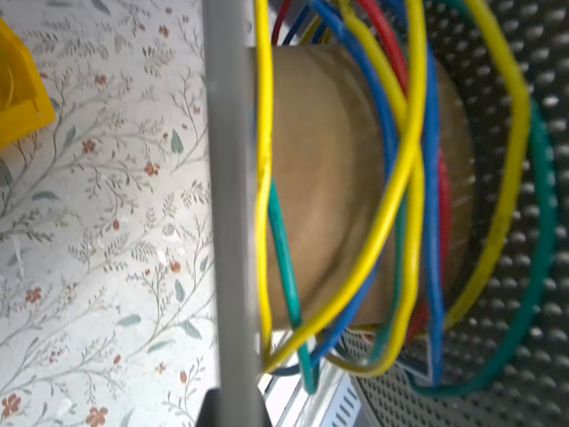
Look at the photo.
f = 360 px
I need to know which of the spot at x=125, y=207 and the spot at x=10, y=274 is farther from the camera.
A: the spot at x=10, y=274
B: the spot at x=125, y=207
B
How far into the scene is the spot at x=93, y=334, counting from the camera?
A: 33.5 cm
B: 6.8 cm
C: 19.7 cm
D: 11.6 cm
A
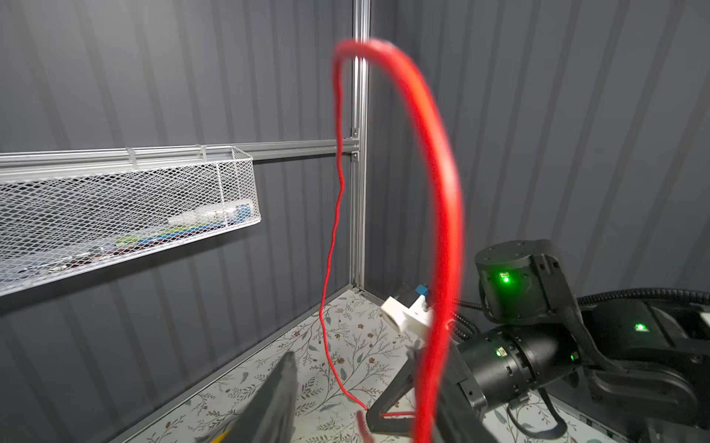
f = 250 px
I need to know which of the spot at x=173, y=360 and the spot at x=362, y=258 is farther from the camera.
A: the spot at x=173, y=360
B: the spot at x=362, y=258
B
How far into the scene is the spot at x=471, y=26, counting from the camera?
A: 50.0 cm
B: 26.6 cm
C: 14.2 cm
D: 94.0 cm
A
